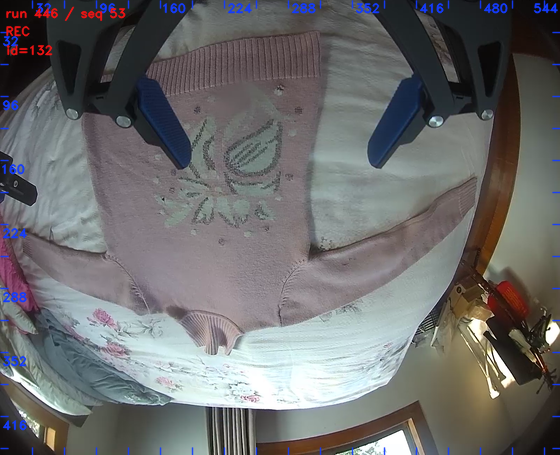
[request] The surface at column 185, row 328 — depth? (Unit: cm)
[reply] About 44.2 cm.
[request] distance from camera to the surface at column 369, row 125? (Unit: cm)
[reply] About 27.0 cm.
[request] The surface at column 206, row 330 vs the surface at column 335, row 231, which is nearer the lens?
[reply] The surface at column 335, row 231.
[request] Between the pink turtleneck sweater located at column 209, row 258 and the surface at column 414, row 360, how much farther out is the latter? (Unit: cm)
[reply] About 97.1 cm.
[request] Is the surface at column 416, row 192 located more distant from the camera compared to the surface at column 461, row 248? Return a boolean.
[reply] False
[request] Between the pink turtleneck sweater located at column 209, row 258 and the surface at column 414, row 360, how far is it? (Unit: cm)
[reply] About 201.0 cm.
